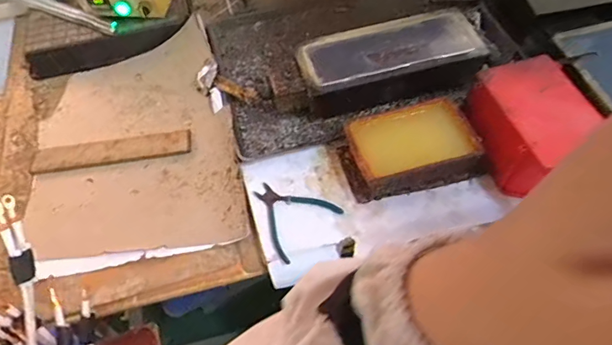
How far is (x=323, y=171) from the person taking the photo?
2.532ft

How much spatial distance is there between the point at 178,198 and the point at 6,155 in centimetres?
36.6

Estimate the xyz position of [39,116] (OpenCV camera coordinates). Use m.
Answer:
(-0.557, -0.116, 0.909)

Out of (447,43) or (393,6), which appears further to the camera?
(393,6)

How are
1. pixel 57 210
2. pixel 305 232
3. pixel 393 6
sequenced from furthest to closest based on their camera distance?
pixel 393 6 > pixel 57 210 > pixel 305 232

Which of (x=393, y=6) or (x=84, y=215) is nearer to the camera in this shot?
(x=84, y=215)

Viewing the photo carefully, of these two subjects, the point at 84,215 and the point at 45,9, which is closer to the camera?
the point at 84,215

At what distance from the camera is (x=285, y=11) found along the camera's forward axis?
1.046 m

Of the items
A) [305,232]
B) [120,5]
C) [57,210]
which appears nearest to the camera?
[305,232]

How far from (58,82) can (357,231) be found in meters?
0.748

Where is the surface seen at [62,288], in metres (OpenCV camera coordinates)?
(-0.392, 0.187, 0.701)

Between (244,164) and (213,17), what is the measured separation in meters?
0.476

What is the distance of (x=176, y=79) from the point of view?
0.919 metres

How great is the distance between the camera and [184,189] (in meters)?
0.795

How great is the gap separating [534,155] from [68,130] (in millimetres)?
857

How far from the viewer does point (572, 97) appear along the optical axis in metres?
0.649

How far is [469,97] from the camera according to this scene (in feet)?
2.408

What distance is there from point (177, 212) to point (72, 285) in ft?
0.651

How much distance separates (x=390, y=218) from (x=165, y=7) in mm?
683

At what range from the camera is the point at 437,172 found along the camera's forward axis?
720mm

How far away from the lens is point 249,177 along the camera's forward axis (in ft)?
2.513

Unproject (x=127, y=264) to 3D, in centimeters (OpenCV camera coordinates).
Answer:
(-29.5, 15.1, 72.0)

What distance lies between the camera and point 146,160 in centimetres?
82.5
